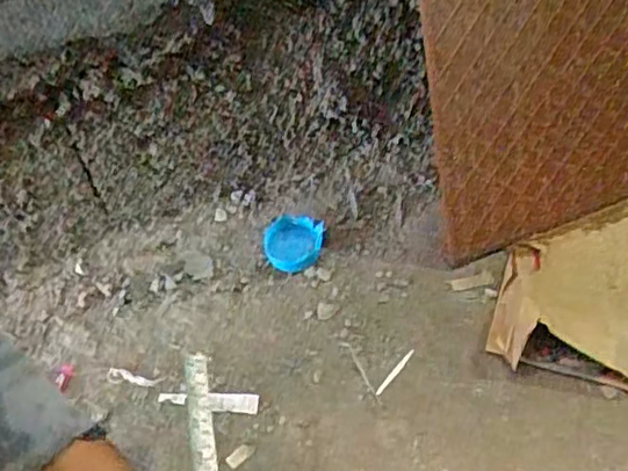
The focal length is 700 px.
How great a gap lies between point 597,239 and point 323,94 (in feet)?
1.028

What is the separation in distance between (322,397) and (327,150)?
0.885 feet

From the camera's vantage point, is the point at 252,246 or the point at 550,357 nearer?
the point at 550,357

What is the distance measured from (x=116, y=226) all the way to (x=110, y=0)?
248 millimetres

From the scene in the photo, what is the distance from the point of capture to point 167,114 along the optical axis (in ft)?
2.179

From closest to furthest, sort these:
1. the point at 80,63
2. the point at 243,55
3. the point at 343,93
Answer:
the point at 80,63, the point at 243,55, the point at 343,93

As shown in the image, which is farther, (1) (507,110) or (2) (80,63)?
(1) (507,110)

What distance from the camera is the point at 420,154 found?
0.784 metres

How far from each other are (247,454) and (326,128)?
340 mm

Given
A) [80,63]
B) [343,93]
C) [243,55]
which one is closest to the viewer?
[80,63]

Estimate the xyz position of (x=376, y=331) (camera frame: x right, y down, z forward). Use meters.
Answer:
(0.060, 0.091, 0.666)

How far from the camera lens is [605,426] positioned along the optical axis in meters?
0.574

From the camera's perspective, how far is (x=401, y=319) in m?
0.671

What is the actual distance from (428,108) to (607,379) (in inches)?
13.43

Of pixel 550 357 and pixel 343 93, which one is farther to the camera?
pixel 343 93

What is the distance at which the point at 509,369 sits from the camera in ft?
2.013

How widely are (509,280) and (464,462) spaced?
190 mm

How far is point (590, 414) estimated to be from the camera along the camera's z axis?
0.580m

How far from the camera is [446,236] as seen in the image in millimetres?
729

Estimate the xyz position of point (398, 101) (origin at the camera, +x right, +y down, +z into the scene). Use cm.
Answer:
(9.1, -14.5, 75.5)

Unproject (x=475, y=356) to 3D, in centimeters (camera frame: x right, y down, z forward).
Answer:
(14.4, 10.9, 62.5)

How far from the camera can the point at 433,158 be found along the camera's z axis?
77.9 centimetres

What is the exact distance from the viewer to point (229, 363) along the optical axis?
65.5 cm
